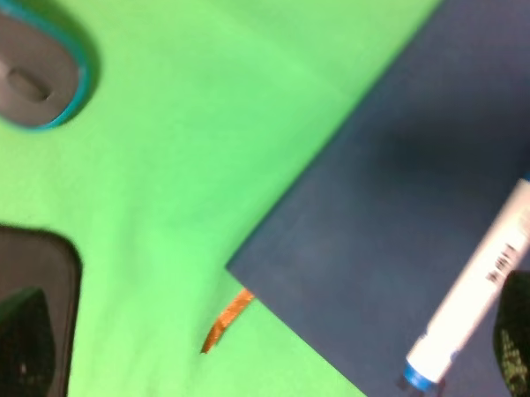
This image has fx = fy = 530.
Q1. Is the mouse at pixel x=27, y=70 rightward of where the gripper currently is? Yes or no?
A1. no

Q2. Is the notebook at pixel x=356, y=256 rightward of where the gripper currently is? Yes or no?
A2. yes

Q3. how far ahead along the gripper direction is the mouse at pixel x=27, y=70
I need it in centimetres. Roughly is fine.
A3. 16

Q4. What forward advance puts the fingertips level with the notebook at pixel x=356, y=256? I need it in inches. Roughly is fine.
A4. 5

